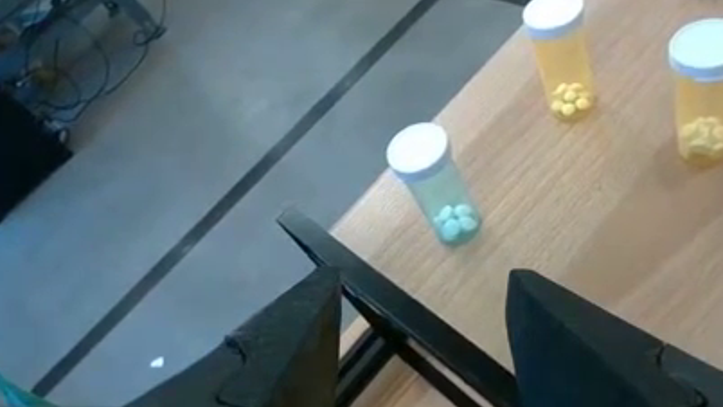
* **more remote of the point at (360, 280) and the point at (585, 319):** point at (360, 280)
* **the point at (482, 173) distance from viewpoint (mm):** 294
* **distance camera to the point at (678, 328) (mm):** 215
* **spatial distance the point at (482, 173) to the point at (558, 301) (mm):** 210
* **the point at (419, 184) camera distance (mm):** 241
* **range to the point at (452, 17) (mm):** 1994
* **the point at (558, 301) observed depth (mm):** 88
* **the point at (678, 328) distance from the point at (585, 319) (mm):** 163
